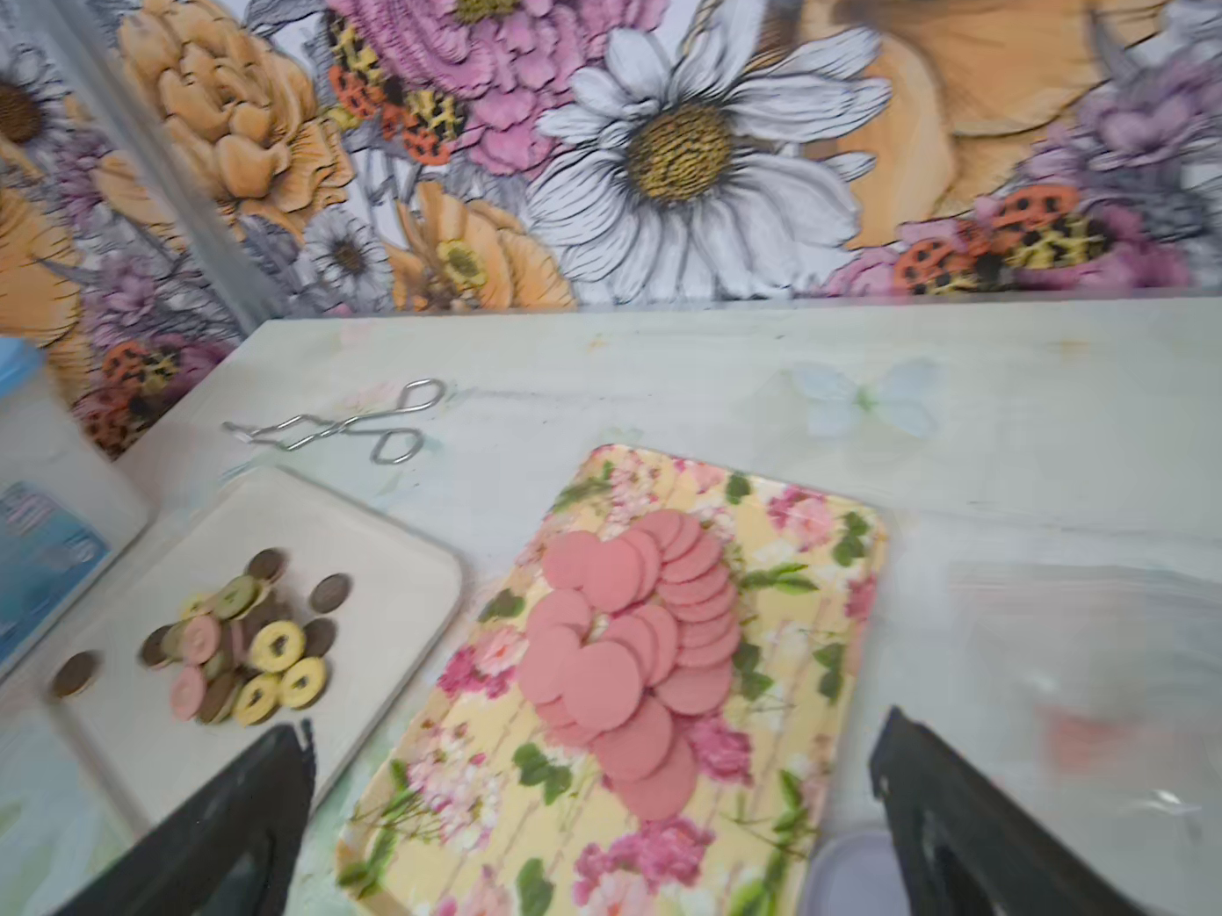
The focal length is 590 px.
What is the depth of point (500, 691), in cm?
34.8
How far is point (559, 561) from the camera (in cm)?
39.9
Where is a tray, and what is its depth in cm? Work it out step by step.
Location: (485, 825)
Edge pixels: (448, 666), (832, 760)
Size in the image = √((832 - 448)² + (760 - 666)²) = 395 px
True size ≈ 21.9 cm
Distance from the camera = focal length × true size / size in the image = 590 × 21.9 / 395 = 32.7 cm
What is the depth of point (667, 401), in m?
0.49
